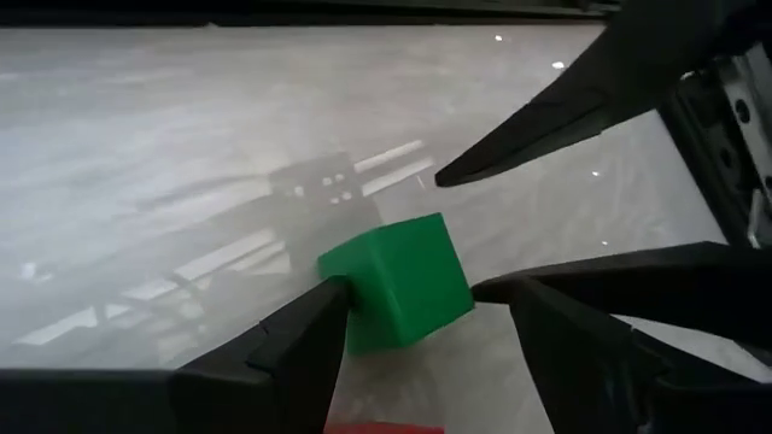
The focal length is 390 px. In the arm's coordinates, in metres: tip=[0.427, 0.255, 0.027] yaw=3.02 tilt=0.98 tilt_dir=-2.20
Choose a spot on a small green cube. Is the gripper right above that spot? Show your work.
Small green cube: pixel (397, 280)
Where the gripper would land: (425, 289)
Error right in the image: about -0.015 m
Error up in the image: about -0.003 m
Image right, in the arm's axes = (cos(yaw), sin(yaw)) = (cos(3.02), sin(3.02)) = (-0.993, 0.121)
Image up, in the arm's axes = (-sin(yaw), cos(yaw)) = (-0.121, -0.993)
Move = error right * image right + error up * image up = -0.015 * (-0.993, 0.121) + (-0.003) * (-0.121, -0.993) = (0.015, 0.001) m
Goal = tip + move = (0.427, 0.255) + (0.015, 0.001) = (0.442, 0.256) m
Distance to move = sqrt(0.015^2 + 0.001^2) = 0.015 m
Lined up (within 0.02 m)? 0.015 < 0.02, so yes
